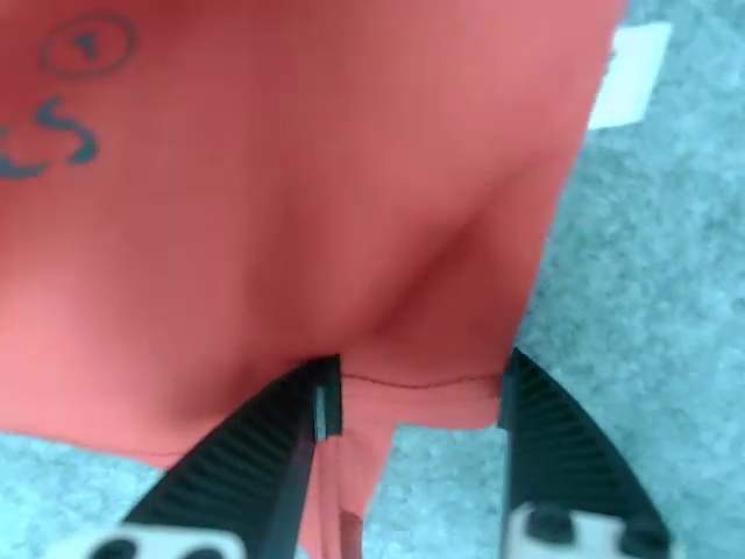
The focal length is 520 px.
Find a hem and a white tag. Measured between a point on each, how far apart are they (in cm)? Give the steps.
Hem: pixel (437, 404), depth: about 12.5 cm
White tag: pixel (629, 76), depth: about 10.8 cm
Gap in the image plane: about 8.0 cm
Depth gap = 12.5 - 10.8 = 1.7 cm
Straight-line distance = sqrt(gap in the image plane^2 + depth gap^2) = sqrt(8.0^2 + 1.7^2) = 8.2 cm
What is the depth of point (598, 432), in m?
0.099
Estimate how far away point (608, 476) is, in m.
0.089
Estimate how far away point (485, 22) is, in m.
0.099
